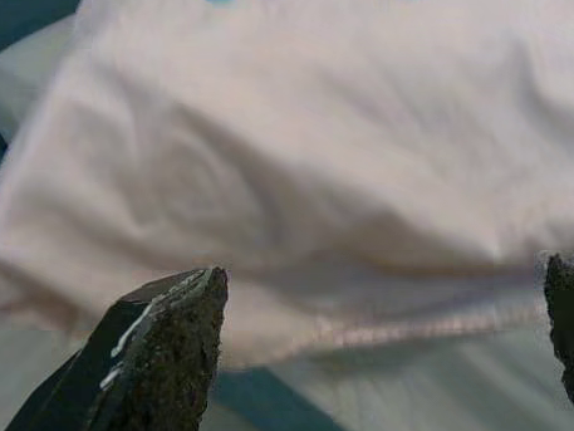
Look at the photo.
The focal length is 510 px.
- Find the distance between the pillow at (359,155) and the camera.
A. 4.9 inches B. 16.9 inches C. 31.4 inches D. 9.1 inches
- D
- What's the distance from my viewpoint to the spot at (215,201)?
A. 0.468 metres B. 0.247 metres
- B
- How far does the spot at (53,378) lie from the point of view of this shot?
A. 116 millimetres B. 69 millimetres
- B
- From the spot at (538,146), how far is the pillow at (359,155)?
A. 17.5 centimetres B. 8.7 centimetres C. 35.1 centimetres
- B
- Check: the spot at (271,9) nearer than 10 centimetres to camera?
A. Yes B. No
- B
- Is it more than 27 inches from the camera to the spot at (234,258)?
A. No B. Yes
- A
